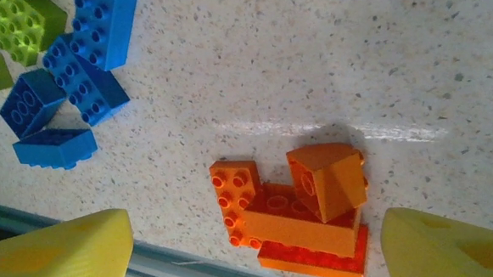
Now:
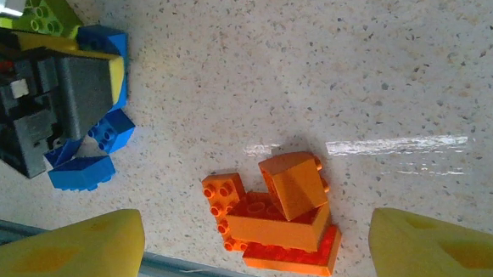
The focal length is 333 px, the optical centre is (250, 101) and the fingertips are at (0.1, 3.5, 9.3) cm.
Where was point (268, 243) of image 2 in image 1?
[291, 244]
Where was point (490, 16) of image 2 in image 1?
out of view
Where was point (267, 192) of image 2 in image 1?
[291, 185]
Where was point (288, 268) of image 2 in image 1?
[311, 271]
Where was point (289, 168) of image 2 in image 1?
[331, 164]
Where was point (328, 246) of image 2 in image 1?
[362, 251]
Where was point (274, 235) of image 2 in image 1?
[301, 236]
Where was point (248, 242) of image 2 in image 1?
[264, 241]
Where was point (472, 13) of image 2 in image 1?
out of view
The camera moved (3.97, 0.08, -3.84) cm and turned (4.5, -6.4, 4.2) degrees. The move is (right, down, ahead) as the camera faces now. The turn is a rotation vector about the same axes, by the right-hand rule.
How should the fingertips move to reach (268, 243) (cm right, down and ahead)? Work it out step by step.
In image 1: (291, 244)
Lens distortion: small
With the camera's turn undone = (291, 244) rotated by (-4.5, 6.4, -4.2) degrees = (344, 275)
Parallax in x = 344 - 268 = 76 px
Pixels from centre = 344 - 250 = 94 px
Depth = (focal length * move right - pixels from centre * move ahead) / parallax = (333 * 3.97 - 94 * (-3.84)) / 76 = (1322.01 - (-360.96)) / 76 = 1682.97 / 76 = 22.1 cm
Right of the camera = (x - centre x) * depth / focal length = (268 - 250) * 22.1 / 333 = 1.2 cm
Down from the camera = (y - centre y) * depth / focal length = (243 - 101) * 22.1 / 333 = 9.4 cm
Offset = (right, down, depth) - fingertips = (1.2, 9.4, 22.1) - (0.1, 3.5, 9.3) = (1.1, 5.9, 12.8) cm
Between the fingers? no
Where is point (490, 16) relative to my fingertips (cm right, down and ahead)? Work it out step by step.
In image 1: out of view, so can't triangulate
Estimated depth: about 14.9 cm
Right of the camera: about 10.9 cm
Down from the camera: about -3.8 cm
Offset = (right, down, depth) - fingertips = (10.9, -3.8, 14.9) - (0.1, 3.5, 9.3) = (10.8, -7.3, 5.6) cm
Between the fingers? no
